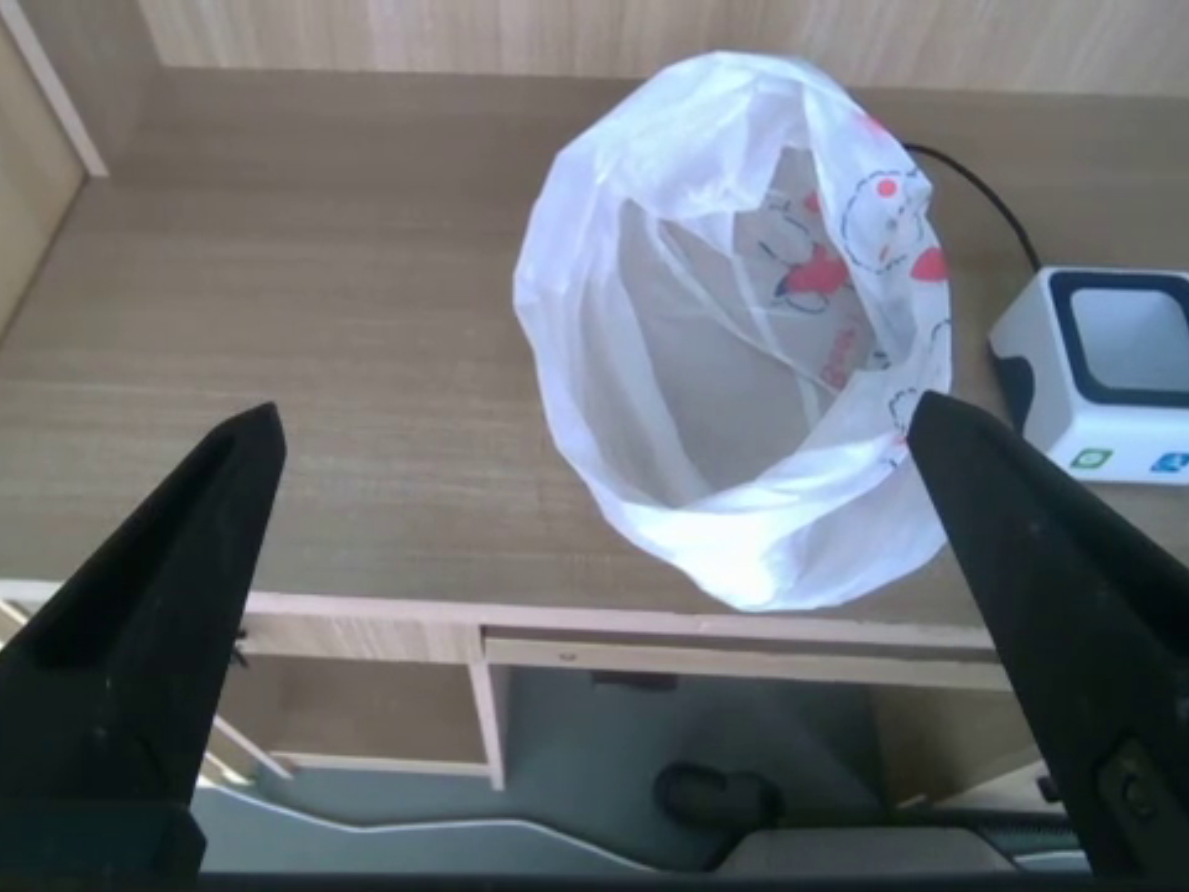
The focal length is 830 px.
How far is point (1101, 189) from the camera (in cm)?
61.1
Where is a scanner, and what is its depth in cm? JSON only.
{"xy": [1118, 370], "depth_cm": 44.6}
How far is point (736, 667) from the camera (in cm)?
54.8
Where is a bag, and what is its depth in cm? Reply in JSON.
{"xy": [741, 323], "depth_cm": 53.2}
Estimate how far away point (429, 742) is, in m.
0.972
